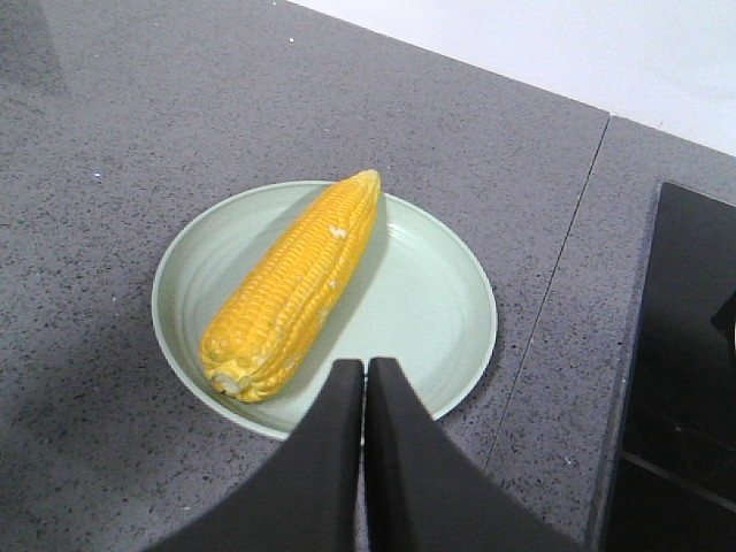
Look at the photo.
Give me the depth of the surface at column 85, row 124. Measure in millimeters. about 443 mm
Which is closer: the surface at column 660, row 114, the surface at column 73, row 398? the surface at column 73, row 398
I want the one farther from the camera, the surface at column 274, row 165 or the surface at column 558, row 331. the surface at column 274, row 165
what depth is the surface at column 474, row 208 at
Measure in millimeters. about 444 mm
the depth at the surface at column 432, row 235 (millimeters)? about 383 mm
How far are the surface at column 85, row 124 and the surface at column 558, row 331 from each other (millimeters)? about 379 mm
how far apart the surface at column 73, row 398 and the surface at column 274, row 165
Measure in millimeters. about 226 mm
